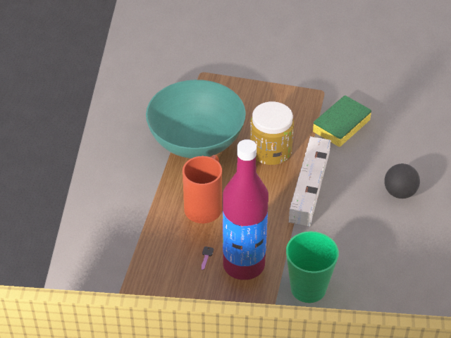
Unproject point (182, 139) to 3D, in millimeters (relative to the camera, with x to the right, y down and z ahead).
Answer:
(-85, -58, 2030)

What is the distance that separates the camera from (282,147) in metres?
1.952

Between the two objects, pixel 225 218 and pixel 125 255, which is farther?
pixel 125 255

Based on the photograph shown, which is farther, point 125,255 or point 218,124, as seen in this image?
point 218,124

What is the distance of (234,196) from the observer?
1.658 m

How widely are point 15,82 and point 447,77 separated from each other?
141.8 centimetres

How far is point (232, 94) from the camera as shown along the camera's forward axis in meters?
2.026

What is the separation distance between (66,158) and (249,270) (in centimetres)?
118.7

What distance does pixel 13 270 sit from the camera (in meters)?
2.574

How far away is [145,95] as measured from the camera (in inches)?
83.65

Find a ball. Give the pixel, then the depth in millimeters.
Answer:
[402, 181], 1884 millimeters

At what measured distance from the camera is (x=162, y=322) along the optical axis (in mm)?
1353

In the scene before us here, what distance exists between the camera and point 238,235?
1.710 m

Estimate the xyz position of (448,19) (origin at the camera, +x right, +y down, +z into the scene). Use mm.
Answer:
(505, -339, 2299)

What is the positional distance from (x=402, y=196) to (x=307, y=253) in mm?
248

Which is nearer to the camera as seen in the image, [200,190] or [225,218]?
[225,218]

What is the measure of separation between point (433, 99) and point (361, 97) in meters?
0.148

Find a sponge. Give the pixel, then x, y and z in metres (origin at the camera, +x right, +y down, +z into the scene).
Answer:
(342,120), at (0.234, -0.097, 2.033)

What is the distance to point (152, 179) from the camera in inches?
77.24
